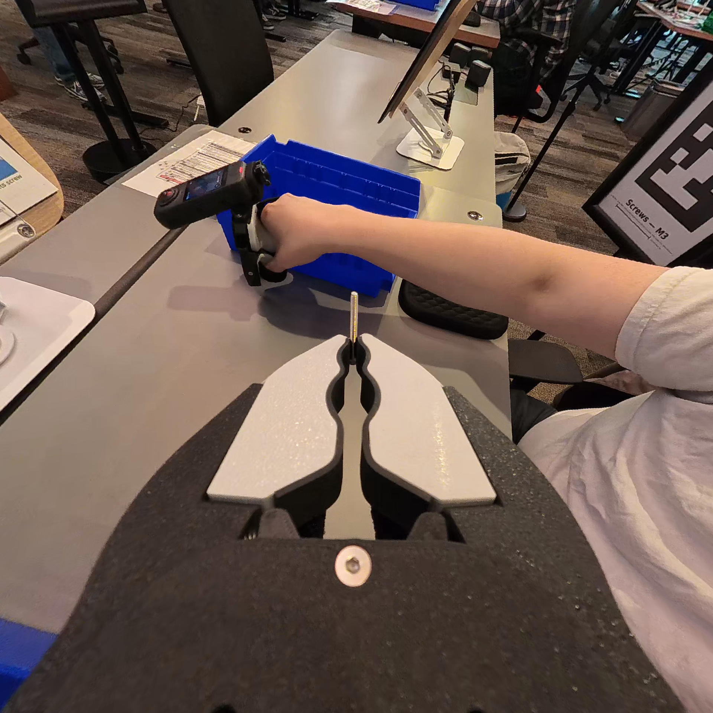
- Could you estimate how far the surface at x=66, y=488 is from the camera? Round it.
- roughly 30 cm
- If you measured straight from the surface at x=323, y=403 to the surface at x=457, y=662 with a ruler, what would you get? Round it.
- roughly 6 cm
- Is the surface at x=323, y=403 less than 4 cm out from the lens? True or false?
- false
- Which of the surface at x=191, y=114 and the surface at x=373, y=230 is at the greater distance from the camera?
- the surface at x=191, y=114
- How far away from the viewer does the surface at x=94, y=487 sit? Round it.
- roughly 30 cm
